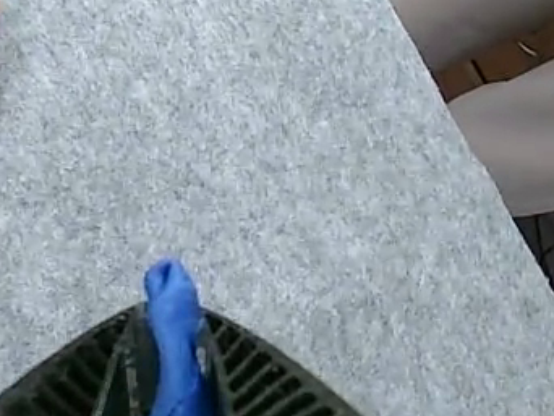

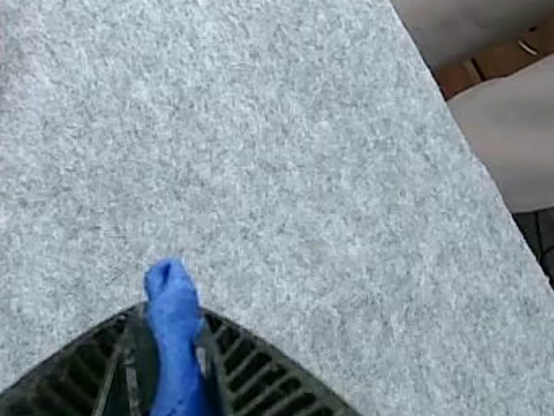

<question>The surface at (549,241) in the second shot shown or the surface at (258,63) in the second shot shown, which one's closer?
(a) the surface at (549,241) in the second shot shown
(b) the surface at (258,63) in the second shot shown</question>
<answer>b</answer>
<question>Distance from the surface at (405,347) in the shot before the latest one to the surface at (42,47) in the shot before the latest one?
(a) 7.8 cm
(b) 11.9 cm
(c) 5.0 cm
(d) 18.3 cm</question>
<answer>d</answer>
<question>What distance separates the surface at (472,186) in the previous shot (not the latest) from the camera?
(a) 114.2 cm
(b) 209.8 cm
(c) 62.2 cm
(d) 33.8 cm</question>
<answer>d</answer>
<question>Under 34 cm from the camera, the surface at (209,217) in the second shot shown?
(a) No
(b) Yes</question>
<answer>b</answer>
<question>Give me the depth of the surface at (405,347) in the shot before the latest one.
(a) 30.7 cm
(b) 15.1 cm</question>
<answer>a</answer>
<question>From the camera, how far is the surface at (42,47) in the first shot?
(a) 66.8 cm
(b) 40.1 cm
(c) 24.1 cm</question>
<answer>c</answer>
